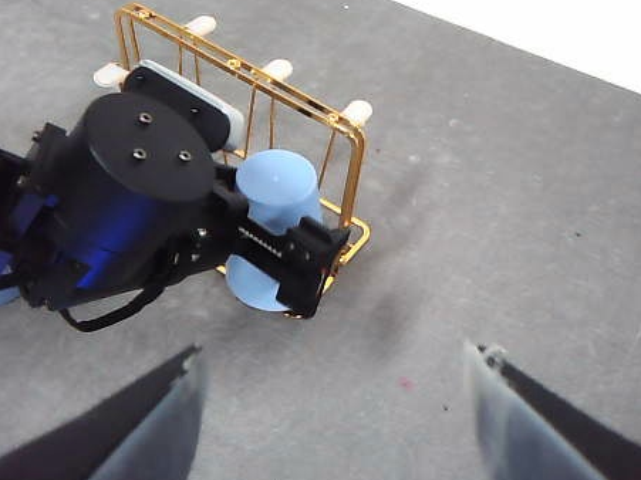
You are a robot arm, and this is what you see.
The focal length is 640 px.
Query: Along the approach direction, how far must the gripper still advance to reach the blue cup seen at (276, 179)?
Result: That'd be 12.1 inches.
Query: how far left or right do the fingers have to go to be in line with the blue cup seen at (276, 179)
Result: 1.9 inches left or so.
